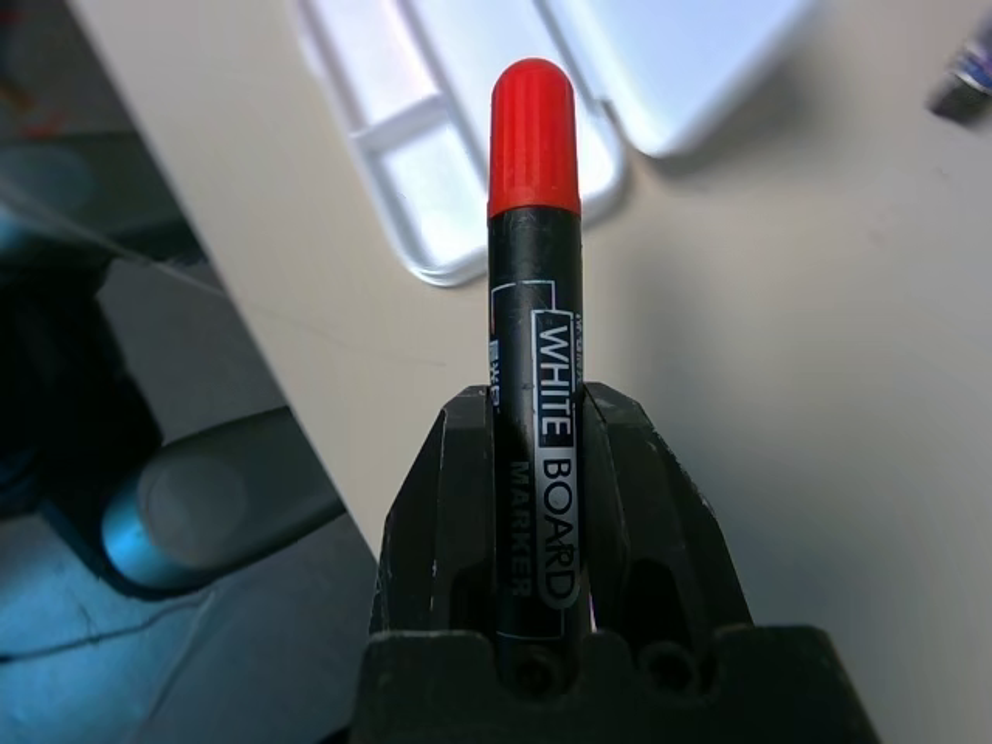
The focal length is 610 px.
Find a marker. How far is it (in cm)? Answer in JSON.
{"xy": [535, 239], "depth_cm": 11.4}
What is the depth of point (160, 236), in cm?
43.1
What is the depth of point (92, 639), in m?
1.117
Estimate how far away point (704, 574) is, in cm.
7.6
